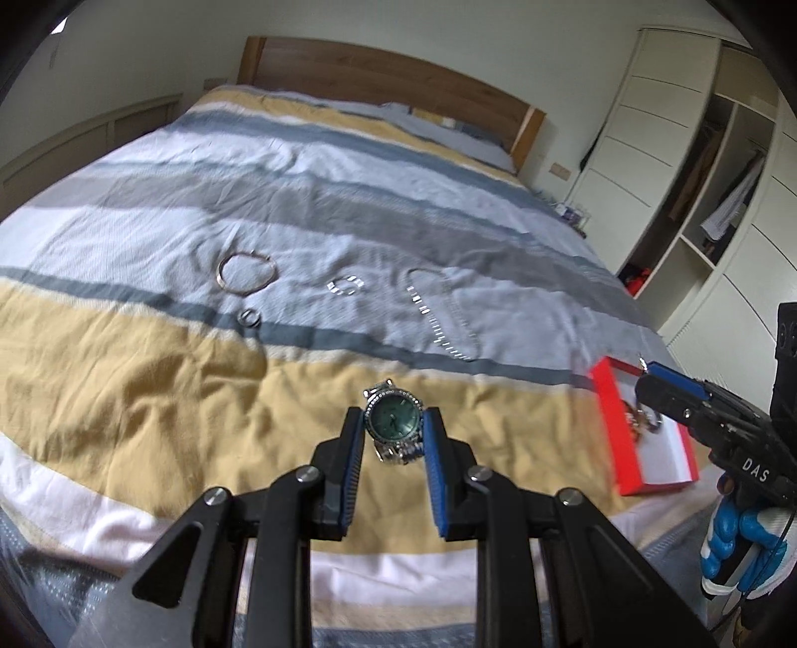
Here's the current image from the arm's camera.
**Before I do anything, I need to know how wide the green dial at (394, 424) is. Roughly is fine.**
~0.02 m

**How far away from the viewer does the striped bedspread at (150, 378) sit? Roughly is fine.**
~0.18 m

**How far is the red jewelry box at (610, 413) from me, looking through this camera? Roughly is fine.**
~0.32 m

